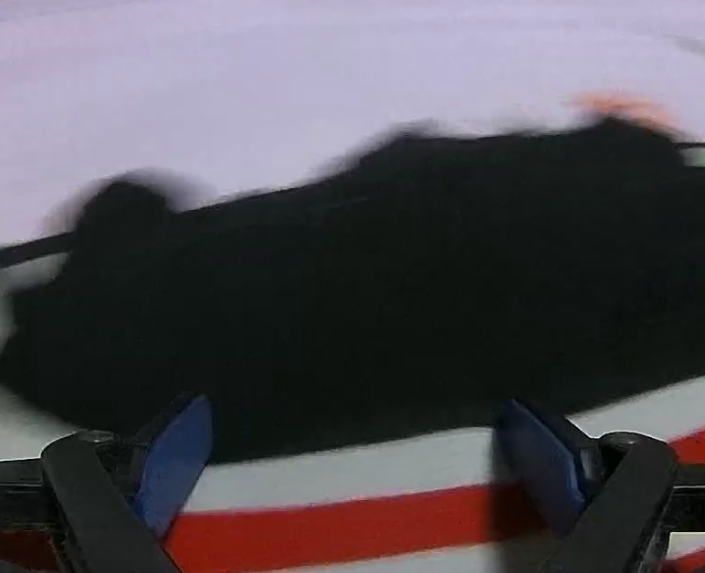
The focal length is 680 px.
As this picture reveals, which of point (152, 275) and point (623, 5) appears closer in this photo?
point (152, 275)

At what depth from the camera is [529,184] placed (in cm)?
24.2

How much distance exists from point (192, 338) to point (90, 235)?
0.183 ft

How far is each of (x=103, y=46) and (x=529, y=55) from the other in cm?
23.1

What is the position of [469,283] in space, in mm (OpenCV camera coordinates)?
(34, -1, 196)

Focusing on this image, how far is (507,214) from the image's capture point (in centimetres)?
22.4

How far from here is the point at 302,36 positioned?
0.349 meters

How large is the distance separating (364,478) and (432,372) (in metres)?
0.036

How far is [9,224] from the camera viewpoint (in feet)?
0.728

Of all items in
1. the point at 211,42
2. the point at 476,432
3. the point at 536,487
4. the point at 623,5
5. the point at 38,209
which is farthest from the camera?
the point at 623,5

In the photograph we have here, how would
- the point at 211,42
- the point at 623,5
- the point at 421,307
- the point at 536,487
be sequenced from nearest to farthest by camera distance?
the point at 536,487, the point at 421,307, the point at 211,42, the point at 623,5

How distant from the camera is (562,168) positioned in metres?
0.254

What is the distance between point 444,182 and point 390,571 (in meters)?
0.145

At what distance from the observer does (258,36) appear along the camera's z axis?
345 mm

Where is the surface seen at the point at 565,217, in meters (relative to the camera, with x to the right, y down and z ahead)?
(0.073, -0.023, 0.226)

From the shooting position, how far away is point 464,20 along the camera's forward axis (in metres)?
0.379

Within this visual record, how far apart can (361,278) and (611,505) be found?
0.387 feet

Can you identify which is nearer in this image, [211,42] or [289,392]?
[289,392]

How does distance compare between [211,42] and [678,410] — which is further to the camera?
[211,42]

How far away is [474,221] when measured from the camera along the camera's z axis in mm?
220

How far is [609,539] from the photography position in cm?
7.6

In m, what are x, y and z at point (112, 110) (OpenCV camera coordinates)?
(-0.106, -0.076, 0.283)

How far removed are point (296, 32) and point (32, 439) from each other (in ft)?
0.885
